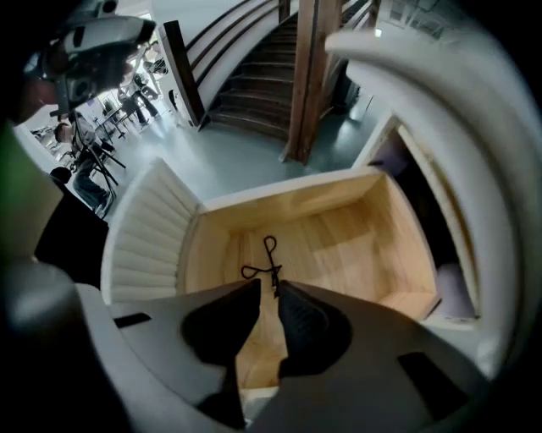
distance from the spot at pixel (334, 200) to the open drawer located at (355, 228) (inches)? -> 3.1 in
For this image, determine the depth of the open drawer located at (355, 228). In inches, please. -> 8.9 in
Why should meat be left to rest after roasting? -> Resting lets the juices settle back through the meat, so less runs out when it is cut.
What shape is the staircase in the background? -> The staircase is curved, sweeping around as it rises.
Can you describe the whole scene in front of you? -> Your dark gripper fingers are pointing into an open drawer with a light wood interior and a white front, which holds a thin black looped item. Beyond it is a bluish-grey floor with a dark curved staircase and a wooden post. People and equipment are in the bright room at the upper left.
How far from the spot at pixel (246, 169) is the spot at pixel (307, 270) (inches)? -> 36.8 in
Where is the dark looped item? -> It is lying inside the open wooden drawer, just beyond your gripper's fingers.
